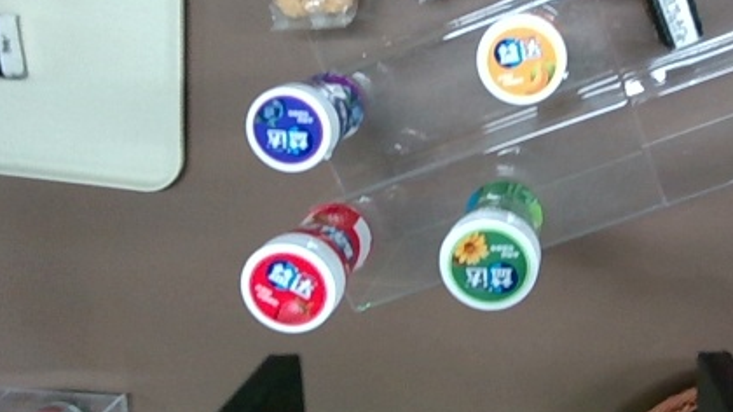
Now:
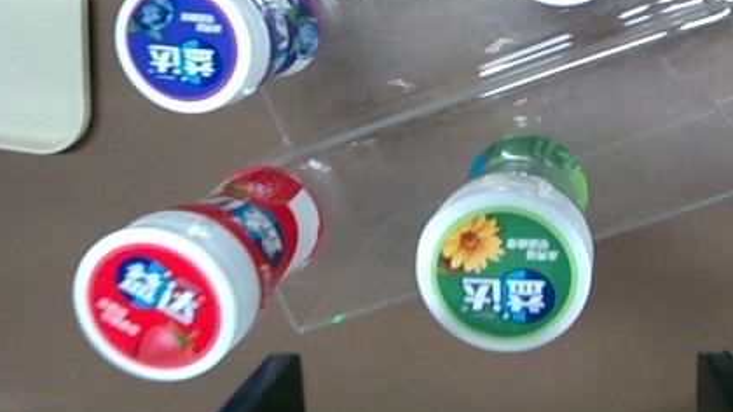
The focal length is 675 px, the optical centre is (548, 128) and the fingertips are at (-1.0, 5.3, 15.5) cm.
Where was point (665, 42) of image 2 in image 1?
[588, 121]
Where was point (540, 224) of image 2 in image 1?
[508, 238]
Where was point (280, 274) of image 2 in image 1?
[351, 271]
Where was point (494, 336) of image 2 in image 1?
[484, 300]
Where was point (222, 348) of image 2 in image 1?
[325, 315]
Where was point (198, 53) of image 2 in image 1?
[298, 134]
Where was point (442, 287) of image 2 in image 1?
[454, 274]
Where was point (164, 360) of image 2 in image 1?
[293, 320]
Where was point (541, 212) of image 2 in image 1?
[509, 231]
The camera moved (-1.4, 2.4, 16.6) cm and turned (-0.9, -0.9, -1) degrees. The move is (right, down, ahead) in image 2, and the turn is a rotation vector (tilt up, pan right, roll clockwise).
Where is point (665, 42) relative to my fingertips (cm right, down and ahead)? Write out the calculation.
Match in image 1: (588, 121)
Lens distortion: small
Without the rotation = (588, 121) rotated by (0.9, 0.9, 1) degrees = (599, 111)
Shift in y = 111 - 42 = 69 px
Pixels from centre = 111 - 128 = -17 px
Depth = (focal length · move down - pixels from centre · move ahead) / shift = (675 · 2.4 - (-17) · 16.6) / 69 = (1620 - (-282.2)) / 69 = 1902.2 / 69 = 27.6 cm
Right of the camera = (x - centre x) · depth / focal length = (665 - 548) · 27.6 / 675 = 4.8 cm
Down from the camera = (y - centre y) · depth / focal length = (42 - 128) · 27.6 / 675 = -3.5 cm
From the fingertips = (right, down, depth) - fingertips = (4.8, -3.5, 27.6) - (-1.0, 5.3, 15.5) = (5.8, -8.8, 12.1) cm
Between the fingers? no
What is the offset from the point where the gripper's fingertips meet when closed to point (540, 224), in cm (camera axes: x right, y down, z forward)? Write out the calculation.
Match in image 1: (508, 238)
Lens distortion: small, but the shift is too small to rely on once the turn is undone
Depth by eye ≈ 20.5 cm
Right of the camera = (x - centre x) · depth / focal length = (540 - 548) · 20.5 / 675 = -0.2 cm
Down from the camera = (y - centre y) · depth / focal length = (224 - 128) · 20.5 / 675 = 2.9 cm
From the fingertips = (right, down, depth) - fingertips = (-0.2, 2.9, 20.5) - (-1.0, 5.3, 15.5) = (0.8, -2.4, 5.0) cm
Between the fingers? no
